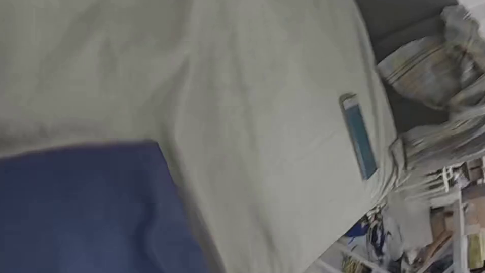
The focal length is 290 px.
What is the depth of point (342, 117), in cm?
50.7
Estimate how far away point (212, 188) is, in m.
0.251
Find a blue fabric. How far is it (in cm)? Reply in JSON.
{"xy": [94, 215], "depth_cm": 15.6}
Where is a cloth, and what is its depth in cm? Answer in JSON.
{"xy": [452, 71], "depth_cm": 55.2}
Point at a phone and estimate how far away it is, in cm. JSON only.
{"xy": [350, 106], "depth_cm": 53.9}
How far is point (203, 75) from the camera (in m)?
0.276
